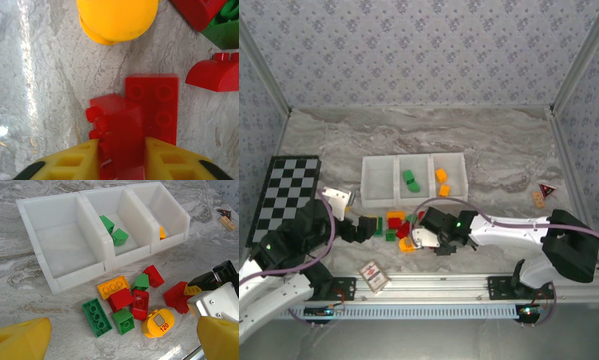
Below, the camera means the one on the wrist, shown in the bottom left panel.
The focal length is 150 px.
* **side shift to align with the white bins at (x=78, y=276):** 82 millimeters left
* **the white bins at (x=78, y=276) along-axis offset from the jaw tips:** 169 millimeters
